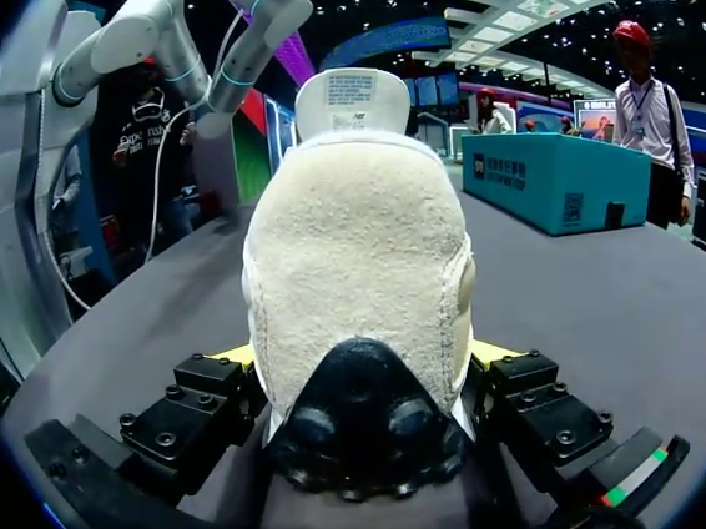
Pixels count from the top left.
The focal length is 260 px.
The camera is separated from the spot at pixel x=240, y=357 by 3.5 in.
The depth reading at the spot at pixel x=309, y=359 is 2.6 in.
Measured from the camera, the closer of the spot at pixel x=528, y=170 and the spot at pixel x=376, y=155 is the spot at pixel x=376, y=155.
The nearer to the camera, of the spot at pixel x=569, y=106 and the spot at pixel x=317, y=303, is the spot at pixel x=317, y=303.
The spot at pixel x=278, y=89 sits 211.9 in from the camera.
